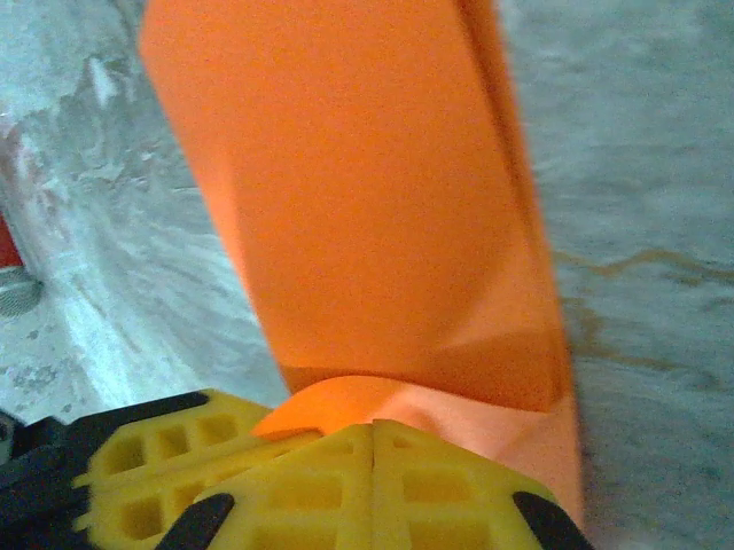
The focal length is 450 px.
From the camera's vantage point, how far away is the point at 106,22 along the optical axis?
0.505 feet

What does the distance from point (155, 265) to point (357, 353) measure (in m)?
0.130

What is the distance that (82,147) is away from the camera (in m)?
0.219

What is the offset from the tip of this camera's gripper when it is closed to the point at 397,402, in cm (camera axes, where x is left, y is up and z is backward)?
(-0.6, 0.4, -1.6)

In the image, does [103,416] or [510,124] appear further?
[103,416]

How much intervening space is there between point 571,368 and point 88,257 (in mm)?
304

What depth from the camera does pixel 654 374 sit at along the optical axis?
66 millimetres

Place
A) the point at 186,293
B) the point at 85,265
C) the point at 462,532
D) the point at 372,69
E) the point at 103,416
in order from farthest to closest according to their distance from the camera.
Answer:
1. the point at 85,265
2. the point at 186,293
3. the point at 103,416
4. the point at 372,69
5. the point at 462,532

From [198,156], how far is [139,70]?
4.1 centimetres

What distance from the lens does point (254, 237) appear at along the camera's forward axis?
13.3 cm

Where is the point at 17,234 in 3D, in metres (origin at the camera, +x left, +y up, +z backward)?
(0.367, 0.043, -0.463)

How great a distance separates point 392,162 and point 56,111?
228 millimetres

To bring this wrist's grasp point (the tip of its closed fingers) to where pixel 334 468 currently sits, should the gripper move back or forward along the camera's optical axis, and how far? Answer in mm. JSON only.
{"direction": "back", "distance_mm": 22}

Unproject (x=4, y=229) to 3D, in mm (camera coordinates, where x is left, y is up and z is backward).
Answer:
(374, 47, -455)

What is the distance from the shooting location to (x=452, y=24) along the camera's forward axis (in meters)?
0.069

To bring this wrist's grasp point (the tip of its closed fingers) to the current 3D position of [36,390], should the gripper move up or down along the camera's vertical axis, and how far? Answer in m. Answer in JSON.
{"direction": "down", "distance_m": 0.122}

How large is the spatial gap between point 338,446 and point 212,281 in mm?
104

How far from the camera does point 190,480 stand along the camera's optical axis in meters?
0.119

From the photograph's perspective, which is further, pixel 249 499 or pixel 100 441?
pixel 100 441

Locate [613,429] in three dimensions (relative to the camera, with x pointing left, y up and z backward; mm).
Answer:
(-41, -26, -74)

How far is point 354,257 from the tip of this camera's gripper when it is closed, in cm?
4.2

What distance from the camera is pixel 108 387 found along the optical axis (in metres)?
0.407

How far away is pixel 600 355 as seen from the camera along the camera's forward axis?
2.81 inches

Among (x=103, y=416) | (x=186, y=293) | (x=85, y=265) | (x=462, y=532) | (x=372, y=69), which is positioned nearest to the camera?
(x=462, y=532)

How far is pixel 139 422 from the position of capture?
0.429ft

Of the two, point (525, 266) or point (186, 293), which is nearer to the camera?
point (525, 266)

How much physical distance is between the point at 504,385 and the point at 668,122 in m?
0.053
